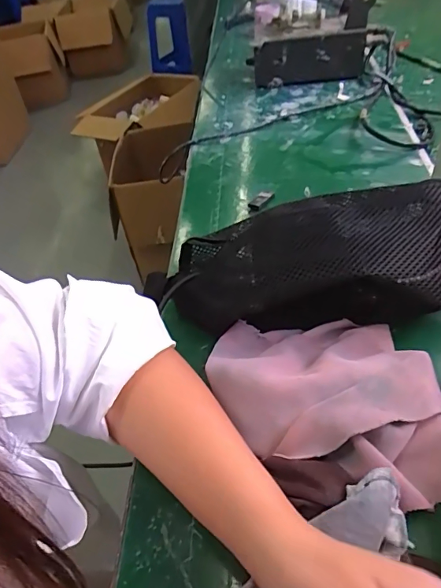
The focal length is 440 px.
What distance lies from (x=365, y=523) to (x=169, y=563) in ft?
0.400

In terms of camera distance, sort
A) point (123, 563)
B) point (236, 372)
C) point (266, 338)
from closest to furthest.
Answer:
point (123, 563)
point (236, 372)
point (266, 338)

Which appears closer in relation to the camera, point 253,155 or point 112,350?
point 112,350

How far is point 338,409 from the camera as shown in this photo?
0.273 metres

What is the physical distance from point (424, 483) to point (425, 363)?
0.077 m

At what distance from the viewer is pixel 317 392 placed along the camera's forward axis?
0.951 feet

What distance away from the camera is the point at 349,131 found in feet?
2.228

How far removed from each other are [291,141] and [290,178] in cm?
10.7

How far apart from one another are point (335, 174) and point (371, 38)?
354mm

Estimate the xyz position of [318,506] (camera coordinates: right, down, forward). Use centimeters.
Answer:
(5.7, 12.5, 24.2)

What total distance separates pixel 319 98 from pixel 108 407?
2.200ft

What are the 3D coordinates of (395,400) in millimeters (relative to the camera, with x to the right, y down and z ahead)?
(108, 68, 268)

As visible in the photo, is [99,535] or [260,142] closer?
[99,535]

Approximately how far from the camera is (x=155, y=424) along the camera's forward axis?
26.7 centimetres

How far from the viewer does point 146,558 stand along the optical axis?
25.5 cm

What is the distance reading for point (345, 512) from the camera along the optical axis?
0.762 ft

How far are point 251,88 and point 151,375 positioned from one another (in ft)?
2.265

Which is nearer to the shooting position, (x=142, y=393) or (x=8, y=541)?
(x=8, y=541)

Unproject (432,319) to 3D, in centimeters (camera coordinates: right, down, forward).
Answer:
(18.1, 2.6, 38.2)

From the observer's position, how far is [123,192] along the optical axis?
1.482 metres

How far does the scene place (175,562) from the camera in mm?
252

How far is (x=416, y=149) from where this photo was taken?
2.029ft

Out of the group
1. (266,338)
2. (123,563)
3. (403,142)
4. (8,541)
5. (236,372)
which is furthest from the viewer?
(403,142)
